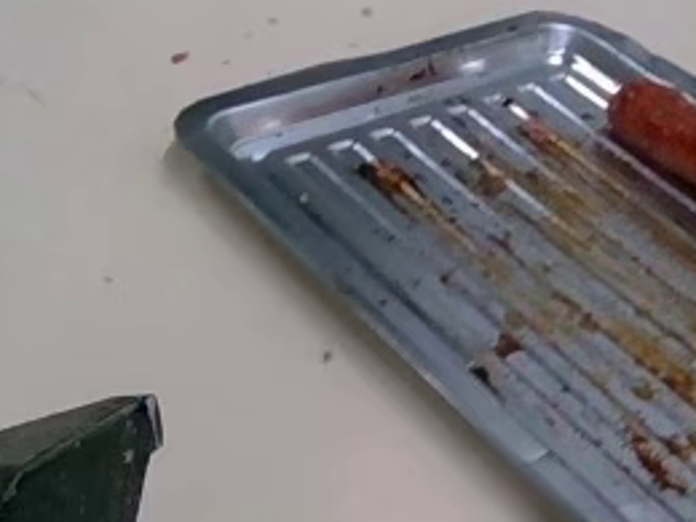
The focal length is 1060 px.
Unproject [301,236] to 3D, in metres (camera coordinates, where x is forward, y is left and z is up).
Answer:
(0.229, 0.009, 0.005)

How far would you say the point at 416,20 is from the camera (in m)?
0.33

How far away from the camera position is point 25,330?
0.690 feet

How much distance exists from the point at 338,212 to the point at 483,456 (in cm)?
7.4

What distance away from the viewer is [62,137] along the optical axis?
260 millimetres

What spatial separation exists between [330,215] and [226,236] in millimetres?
24

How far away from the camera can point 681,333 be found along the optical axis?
0.23 m

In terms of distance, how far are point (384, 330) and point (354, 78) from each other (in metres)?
0.10

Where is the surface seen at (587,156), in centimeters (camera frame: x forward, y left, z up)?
(27.6, -6.3, 2.8)

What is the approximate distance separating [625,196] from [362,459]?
0.11 metres

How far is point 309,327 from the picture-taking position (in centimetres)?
21.9

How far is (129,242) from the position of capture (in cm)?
23.5

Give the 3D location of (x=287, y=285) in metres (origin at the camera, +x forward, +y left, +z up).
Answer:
(0.229, 0.012, -0.005)

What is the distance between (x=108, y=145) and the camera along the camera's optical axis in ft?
0.86

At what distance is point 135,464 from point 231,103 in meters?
0.17

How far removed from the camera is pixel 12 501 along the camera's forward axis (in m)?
0.07

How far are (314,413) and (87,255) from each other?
64 mm

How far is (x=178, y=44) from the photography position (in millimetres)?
304
